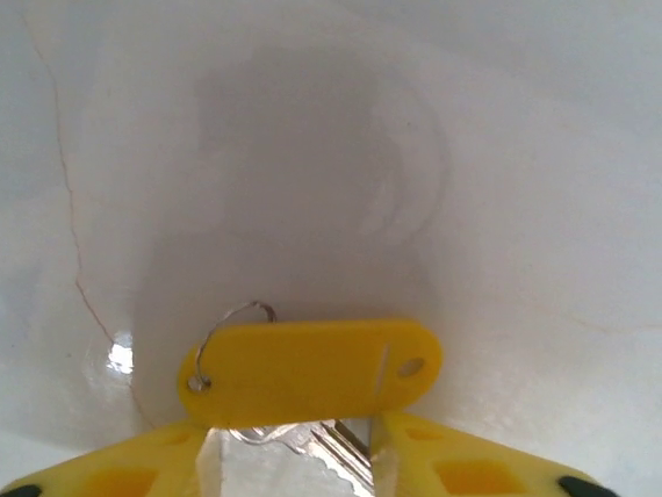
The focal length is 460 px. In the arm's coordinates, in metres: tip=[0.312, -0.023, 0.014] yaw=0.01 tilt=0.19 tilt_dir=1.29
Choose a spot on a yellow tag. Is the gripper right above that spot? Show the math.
Yellow tag: at (275, 374)
Going straight down, the gripper lands at: (298, 434)
Offset right in the image ~ -0.004 m
Offset up in the image ~ 0.019 m
Image right, in the arm's axes = (cos(yaw), sin(yaw)) = (cos(0.01), sin(0.01)) = (1.000, 0.010)
Image up, in the arm's axes = (-sin(yaw), cos(yaw)) = (-0.010, 1.000)
Move = offset right * image right + offset up * image up = -0.004 * (1.000, 0.010) + 0.019 * (-0.010, 1.000) = (-0.004, 0.019) m
New position = tip + move = (0.312, -0.023) + (-0.004, 0.019) = (0.308, -0.004) m
Distance to move = sqrt((-0.004)**2 + 0.019**2) = 0.019 m
Lined up (within 0.02 m)? 0.019 < 0.02, so yes
